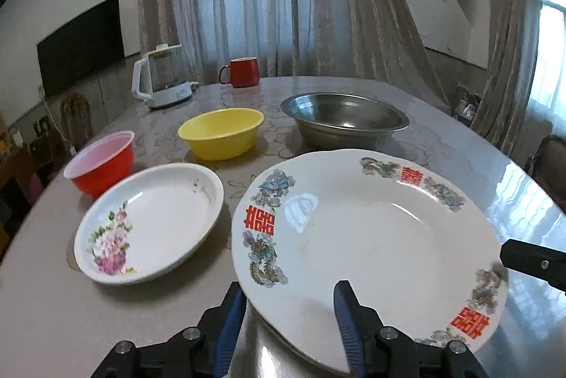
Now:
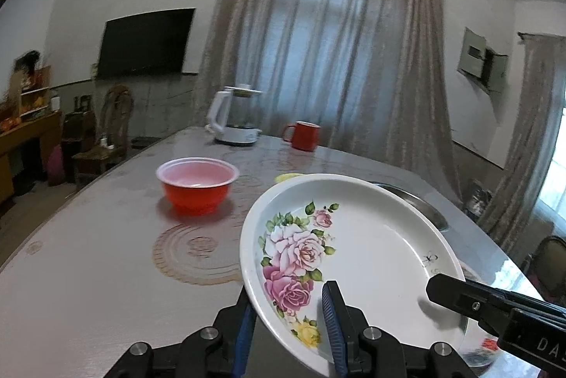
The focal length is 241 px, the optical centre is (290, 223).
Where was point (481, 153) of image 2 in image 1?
[460, 55]
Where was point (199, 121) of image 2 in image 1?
hidden
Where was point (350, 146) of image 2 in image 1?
[316, 72]
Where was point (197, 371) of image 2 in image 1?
on the gripper
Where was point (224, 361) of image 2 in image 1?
on the gripper
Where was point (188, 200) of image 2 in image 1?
[92, 186]
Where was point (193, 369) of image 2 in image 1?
on the gripper
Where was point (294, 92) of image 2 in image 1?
[242, 35]
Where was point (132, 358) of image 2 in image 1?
on the gripper
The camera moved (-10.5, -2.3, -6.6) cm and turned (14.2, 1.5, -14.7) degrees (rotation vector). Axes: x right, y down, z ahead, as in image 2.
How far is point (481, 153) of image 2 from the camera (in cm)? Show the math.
Same point in image 1: (460, 55)
Lens distortion: too large to triangulate
Depth by eye ~ 206.1 cm
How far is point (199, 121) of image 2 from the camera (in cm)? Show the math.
Same point in image 1: hidden, so can't triangulate
Depth by eye ~ 174.8 cm
